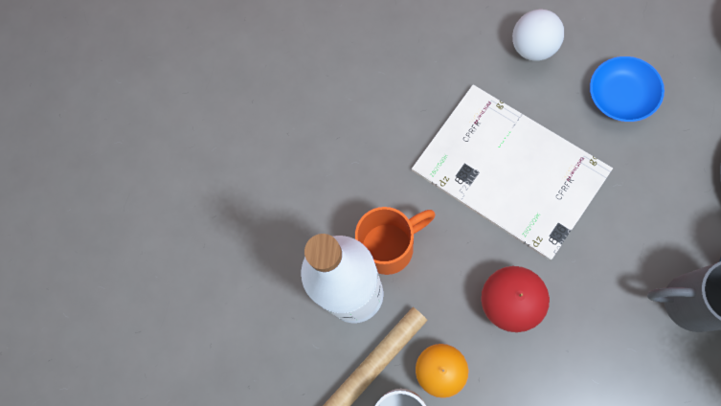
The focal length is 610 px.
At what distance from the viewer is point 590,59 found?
0.85m

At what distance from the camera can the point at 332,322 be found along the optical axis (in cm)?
78.6

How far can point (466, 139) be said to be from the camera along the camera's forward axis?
826mm

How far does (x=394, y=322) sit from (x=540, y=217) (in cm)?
23.2

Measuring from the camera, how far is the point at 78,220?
85.1cm

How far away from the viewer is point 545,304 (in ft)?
2.33

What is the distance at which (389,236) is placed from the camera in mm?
805

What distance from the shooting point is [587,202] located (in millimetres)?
790

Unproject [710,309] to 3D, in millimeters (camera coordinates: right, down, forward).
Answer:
(375, 115, 657)

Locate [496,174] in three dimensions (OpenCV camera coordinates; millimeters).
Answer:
(180, -37, 810)

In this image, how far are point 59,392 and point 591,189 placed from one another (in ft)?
2.45

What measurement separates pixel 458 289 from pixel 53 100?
2.148ft

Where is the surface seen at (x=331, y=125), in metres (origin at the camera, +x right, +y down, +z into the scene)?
(-0.040, -0.108, 0.858)

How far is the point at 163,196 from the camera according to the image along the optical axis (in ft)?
2.79

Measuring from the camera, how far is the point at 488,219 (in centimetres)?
80.0
